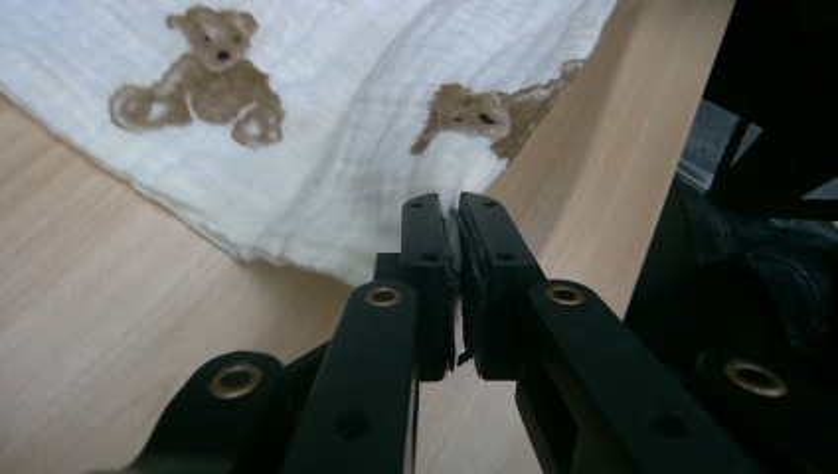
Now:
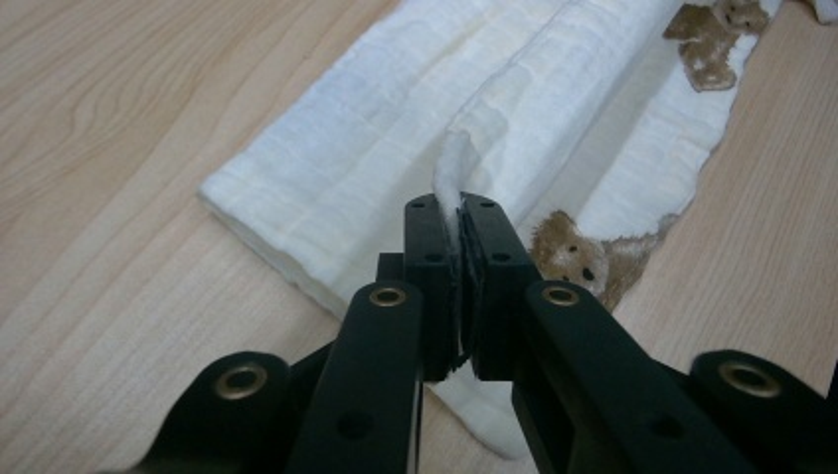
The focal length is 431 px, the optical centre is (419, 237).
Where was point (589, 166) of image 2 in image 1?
hidden
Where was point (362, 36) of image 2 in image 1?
out of view
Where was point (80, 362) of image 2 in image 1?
out of view
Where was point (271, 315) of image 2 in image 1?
[171, 217]
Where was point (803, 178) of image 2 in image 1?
[632, 125]
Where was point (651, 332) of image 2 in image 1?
hidden
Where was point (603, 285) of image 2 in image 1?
hidden
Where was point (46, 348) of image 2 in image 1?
out of view
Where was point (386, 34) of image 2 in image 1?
out of view
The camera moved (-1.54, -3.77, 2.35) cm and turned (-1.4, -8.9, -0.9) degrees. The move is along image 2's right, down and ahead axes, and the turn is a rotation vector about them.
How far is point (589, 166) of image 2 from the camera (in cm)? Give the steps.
In image 1: hidden, so can't triangulate
Depth ≈ 17.4 cm
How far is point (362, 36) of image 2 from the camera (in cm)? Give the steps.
In image 1: out of view, so can't triangulate
Depth ≈ 19.4 cm
